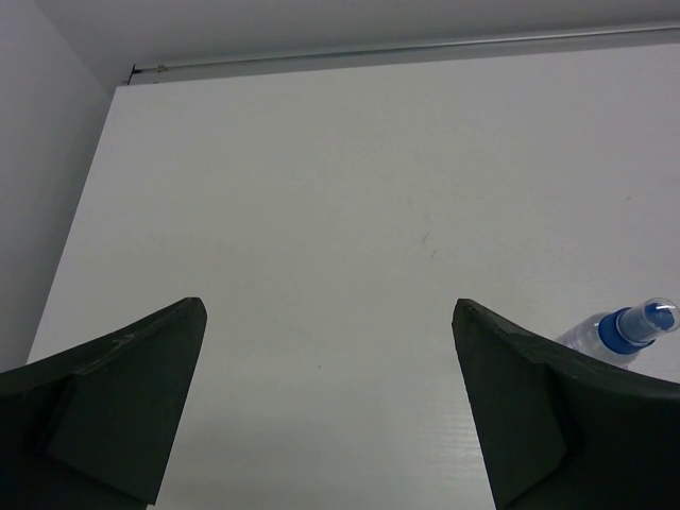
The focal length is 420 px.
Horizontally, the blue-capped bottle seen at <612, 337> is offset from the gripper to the right.
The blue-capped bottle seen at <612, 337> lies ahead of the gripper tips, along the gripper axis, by 0.9 in.
